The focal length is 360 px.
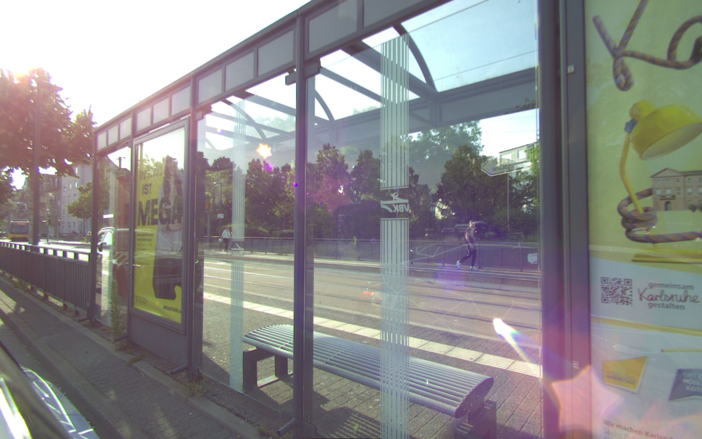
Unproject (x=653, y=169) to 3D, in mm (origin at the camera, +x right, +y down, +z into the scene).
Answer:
(921, -141, 1093)

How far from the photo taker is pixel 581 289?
892cm

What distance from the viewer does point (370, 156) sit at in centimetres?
193

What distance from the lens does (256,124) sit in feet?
9.20

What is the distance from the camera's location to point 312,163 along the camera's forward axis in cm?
219

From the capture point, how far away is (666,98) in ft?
3.61

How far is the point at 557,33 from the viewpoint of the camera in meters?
1.24

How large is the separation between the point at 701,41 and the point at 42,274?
8928 mm

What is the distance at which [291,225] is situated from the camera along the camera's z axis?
2.13 metres

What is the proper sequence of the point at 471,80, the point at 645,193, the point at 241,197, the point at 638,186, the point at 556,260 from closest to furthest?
the point at 638,186, the point at 645,193, the point at 471,80, the point at 241,197, the point at 556,260

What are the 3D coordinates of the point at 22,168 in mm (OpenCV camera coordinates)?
(-9316, -1397, 10531)

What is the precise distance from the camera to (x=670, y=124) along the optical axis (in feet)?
3.76

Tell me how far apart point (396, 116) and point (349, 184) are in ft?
1.42

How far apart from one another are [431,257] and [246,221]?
1274 cm

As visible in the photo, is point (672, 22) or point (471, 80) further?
point (471, 80)

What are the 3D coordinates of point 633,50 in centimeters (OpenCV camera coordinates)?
(96, -54, 122)

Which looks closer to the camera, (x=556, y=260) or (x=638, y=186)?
(x=638, y=186)

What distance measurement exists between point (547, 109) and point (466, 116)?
7.44 feet

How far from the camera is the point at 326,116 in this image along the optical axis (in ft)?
7.11

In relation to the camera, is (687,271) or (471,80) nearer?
(471,80)

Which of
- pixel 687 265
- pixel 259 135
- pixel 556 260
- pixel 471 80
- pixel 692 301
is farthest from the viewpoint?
pixel 556 260

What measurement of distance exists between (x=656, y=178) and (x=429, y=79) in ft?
2.91

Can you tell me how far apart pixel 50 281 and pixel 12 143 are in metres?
5.78
